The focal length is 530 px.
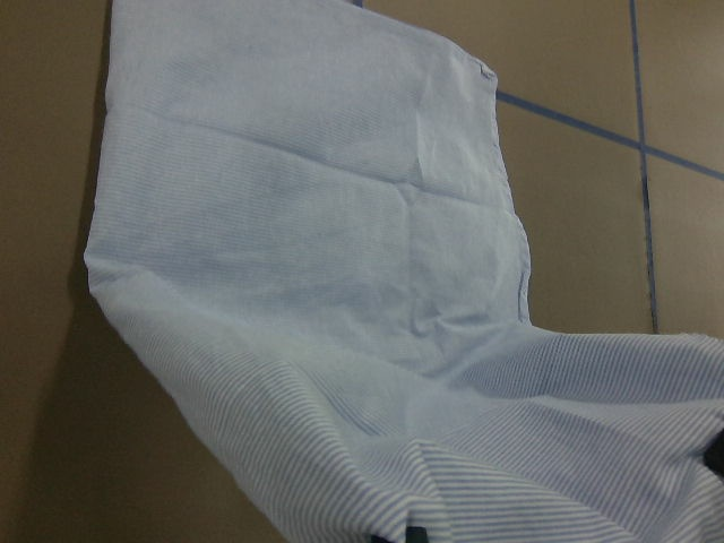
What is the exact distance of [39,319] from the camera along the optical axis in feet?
1.000

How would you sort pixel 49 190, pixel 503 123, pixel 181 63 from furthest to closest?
pixel 503 123, pixel 181 63, pixel 49 190

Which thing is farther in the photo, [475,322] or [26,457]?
[475,322]

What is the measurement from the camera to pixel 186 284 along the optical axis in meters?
0.345

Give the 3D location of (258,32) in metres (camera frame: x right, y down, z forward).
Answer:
(-0.078, -0.181, 0.393)

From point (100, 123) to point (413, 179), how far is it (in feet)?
0.786

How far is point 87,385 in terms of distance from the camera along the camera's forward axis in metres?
0.312

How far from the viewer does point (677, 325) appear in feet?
2.024

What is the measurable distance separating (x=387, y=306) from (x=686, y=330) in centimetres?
42.1

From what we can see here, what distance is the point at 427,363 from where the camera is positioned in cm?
42.1

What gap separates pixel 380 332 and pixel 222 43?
24.2 cm

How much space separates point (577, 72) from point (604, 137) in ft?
0.257

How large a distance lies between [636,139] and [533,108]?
0.174m

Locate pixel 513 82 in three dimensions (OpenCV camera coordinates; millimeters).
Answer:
(152, -195, 532)

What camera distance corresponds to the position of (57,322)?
30.9 cm

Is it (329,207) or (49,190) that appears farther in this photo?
(329,207)

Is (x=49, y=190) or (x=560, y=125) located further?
(x=560, y=125)

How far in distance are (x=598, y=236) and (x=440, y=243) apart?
0.222 metres

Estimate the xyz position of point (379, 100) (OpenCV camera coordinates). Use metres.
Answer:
(0.014, -0.146, 0.439)

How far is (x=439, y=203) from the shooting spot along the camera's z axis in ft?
1.506

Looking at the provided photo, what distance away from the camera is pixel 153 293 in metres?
0.317

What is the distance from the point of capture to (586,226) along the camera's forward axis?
0.559 m

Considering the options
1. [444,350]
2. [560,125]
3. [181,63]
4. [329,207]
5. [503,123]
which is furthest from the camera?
[560,125]
